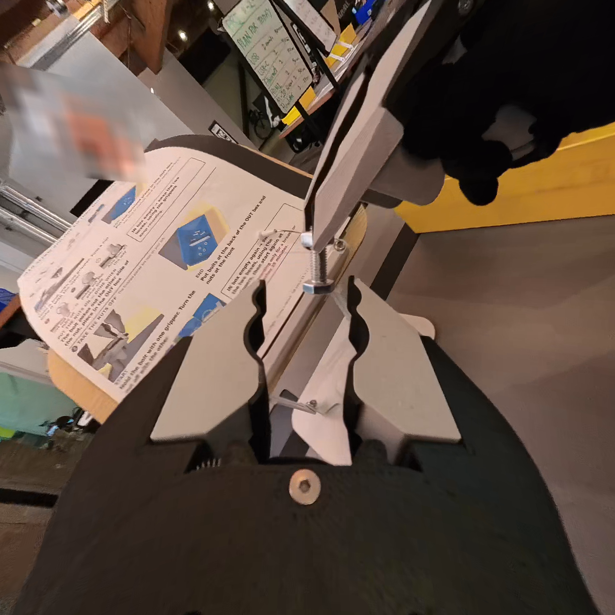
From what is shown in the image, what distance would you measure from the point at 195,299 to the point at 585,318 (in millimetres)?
379

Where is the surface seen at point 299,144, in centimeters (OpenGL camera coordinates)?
(-7.7, 166.4, -263.6)

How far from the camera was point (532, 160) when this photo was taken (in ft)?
0.531

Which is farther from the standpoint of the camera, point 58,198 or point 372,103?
point 58,198

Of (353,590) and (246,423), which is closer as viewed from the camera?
(353,590)

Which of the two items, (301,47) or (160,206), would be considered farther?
(301,47)

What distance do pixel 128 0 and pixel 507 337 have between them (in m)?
7.022

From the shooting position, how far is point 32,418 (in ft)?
12.224

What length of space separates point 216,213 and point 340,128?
201 millimetres

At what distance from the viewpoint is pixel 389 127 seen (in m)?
0.105

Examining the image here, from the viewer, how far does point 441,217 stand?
0.385 metres

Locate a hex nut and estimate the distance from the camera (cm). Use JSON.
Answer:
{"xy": [317, 288], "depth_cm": 14.7}

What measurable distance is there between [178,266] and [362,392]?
0.276 meters

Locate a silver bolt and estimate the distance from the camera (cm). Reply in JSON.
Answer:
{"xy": [318, 266], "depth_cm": 14.4}

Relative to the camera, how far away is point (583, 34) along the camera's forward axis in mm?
106

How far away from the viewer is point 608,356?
216 millimetres

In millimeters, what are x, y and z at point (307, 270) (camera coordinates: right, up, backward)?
(0, 38, -267)

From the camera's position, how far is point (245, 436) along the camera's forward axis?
0.073 metres

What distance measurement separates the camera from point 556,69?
0.116 metres
